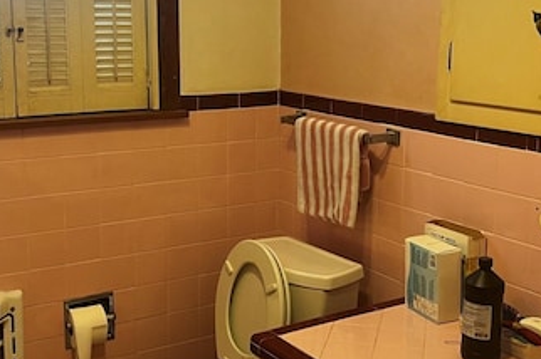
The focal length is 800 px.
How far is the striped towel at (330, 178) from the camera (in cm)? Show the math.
Edges: (330, 119), (330, 222)
Real span ≈ 31.2 cm
Span in pixels = 222 - 119 = 103 px
Distance = focal length · real span / span in pixels = 800 · 31.2 / 103 = 242.3 cm
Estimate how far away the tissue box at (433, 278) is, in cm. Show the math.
Edges: (433, 237), (433, 322)
Real span ≈ 21.4 cm
Span in pixels = 322 - 237 = 85 px
Distance = focal length · real span / span in pixels = 800 · 21.4 / 85 = 201.4 cm
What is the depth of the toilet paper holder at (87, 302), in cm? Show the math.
Edges: (108, 290), (108, 341)
Real span ≈ 16.1 cm
Span in pixels = 341 - 290 = 51 px
Distance = focal length · real span / span in pixels = 800 · 16.1 / 51 = 252.5 cm
